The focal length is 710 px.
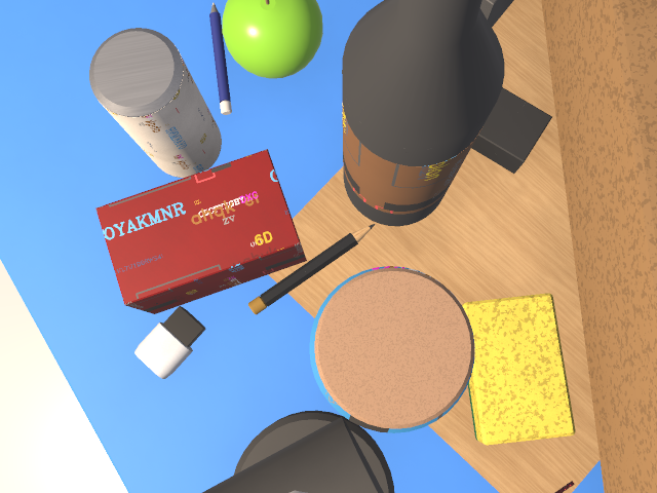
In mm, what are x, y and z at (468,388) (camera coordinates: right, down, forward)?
(96, 97, 485)

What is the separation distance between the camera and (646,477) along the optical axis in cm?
40.4

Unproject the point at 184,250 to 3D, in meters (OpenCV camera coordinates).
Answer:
(-0.089, 0.002, 0.437)

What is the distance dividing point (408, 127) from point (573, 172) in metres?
0.22

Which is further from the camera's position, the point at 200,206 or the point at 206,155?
the point at 206,155

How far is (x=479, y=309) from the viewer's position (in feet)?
1.53

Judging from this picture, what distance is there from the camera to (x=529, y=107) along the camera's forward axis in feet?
1.61

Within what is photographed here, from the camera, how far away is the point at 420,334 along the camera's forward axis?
0.36m

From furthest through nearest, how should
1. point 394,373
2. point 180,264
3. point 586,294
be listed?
1. point 586,294
2. point 180,264
3. point 394,373

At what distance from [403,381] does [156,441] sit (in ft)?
0.71

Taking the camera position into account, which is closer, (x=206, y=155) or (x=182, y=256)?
(x=182, y=256)

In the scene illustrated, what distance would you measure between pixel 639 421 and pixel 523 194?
176 mm

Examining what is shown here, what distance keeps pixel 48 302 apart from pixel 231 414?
6.08 inches

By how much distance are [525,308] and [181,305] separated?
0.780 feet

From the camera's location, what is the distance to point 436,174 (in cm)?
38.2

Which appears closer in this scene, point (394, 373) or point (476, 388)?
point (394, 373)

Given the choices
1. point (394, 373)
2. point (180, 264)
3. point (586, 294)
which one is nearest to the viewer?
point (394, 373)

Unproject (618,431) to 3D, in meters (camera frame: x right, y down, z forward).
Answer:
(0.180, 0.115, 0.441)

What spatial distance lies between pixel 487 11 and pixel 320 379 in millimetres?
279

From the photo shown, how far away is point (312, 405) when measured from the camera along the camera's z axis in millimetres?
491

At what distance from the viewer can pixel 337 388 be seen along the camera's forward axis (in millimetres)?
353

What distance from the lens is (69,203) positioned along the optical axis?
1.706 feet

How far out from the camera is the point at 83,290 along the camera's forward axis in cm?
50.9
